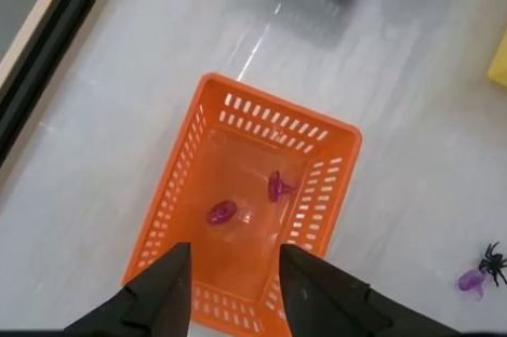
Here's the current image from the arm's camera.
Input: If the gripper moves 30 cm in the direction it points, is it still short of the orange rectangular plastic basket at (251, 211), or not? Reply YES or NO.
Output: NO
Input: Should you shift left or right to be lined up with the orange rectangular plastic basket? Tell me briefly.
Output: It's right for the orange rectangular plastic basket.
